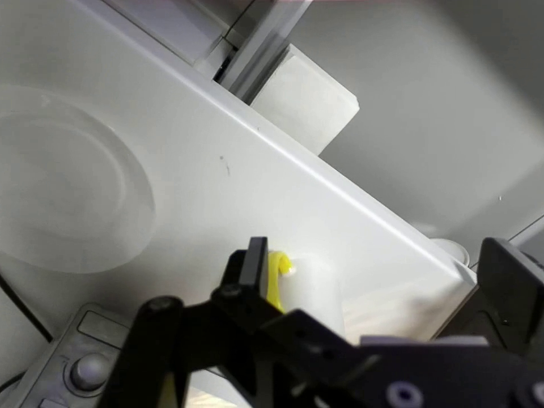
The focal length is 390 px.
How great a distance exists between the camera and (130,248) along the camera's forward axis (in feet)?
1.268

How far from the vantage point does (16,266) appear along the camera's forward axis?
1.405ft

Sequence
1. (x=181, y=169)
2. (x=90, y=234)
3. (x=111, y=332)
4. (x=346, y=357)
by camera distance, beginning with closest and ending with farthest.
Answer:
1. (x=346, y=357)
2. (x=181, y=169)
3. (x=90, y=234)
4. (x=111, y=332)

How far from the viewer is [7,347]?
50.8cm

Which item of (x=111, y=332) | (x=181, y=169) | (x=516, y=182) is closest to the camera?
(x=181, y=169)

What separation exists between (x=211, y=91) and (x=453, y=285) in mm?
320

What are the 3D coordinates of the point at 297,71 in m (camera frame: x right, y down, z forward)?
(0.030, -0.153, 0.446)

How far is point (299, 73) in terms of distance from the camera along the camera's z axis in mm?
447

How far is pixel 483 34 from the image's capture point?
453 millimetres

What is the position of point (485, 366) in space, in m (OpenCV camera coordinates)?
(0.043, 0.033, 0.076)

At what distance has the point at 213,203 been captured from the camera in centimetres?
37.0

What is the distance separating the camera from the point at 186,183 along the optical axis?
358mm

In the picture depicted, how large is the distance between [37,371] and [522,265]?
1.332 ft

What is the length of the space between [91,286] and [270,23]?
0.342 m

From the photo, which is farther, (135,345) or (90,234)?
(90,234)

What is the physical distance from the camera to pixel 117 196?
1.197 ft

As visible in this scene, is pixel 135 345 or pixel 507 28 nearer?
pixel 135 345

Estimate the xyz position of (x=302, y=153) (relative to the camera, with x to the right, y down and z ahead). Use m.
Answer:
(0.029, -0.047, 0.358)

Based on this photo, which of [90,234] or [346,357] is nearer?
[346,357]

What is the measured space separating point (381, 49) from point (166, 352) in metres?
0.468

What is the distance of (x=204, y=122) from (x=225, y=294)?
0.235 metres

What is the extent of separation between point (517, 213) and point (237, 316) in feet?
2.064

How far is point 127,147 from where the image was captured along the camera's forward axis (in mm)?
341
